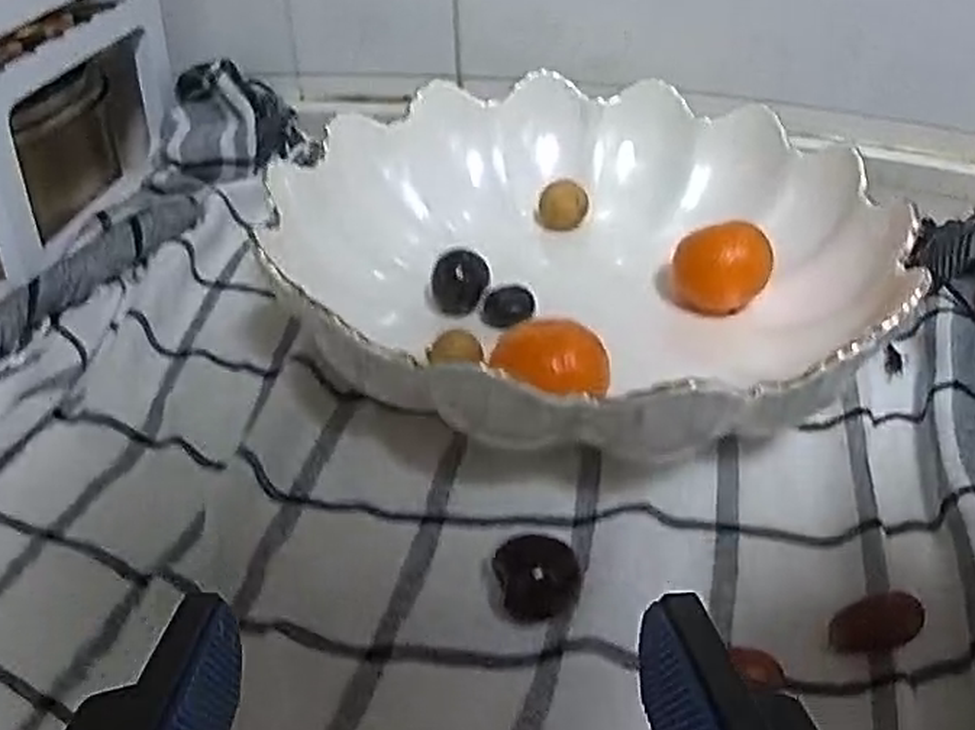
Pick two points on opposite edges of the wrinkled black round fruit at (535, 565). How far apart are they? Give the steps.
Real size ≈ 2.8 cm
Edges: (526, 534), (551, 619)
Size in pixels = √((551 - 526)² + (619 - 534)²) = 89 px
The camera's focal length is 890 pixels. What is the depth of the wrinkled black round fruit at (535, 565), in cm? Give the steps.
Depth = focal length · real size / size in pixels = 890 · 2.8 / 89 = 28.0 cm
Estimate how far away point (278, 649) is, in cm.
26.8
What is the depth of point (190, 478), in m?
0.334
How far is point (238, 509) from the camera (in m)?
0.318
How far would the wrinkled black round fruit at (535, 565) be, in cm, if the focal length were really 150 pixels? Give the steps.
Depth = focal length · real size / size in pixels = 150 · 2.8 / 89 = 4.7 cm
